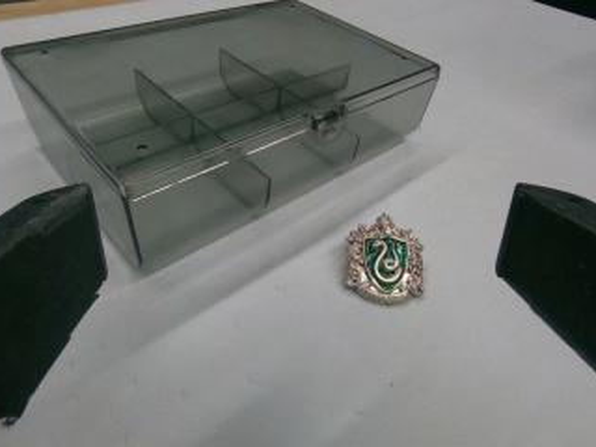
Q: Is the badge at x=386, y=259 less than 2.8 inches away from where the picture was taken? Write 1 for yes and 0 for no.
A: 0
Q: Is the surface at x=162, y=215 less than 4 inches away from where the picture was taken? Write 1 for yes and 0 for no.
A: 0
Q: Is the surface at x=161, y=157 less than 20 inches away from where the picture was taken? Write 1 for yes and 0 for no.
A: 1
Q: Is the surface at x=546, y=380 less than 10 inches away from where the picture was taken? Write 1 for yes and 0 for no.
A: 1
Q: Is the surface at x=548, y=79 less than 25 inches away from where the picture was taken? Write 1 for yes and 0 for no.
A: 1
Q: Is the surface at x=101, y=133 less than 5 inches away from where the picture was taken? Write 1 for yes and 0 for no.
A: 0
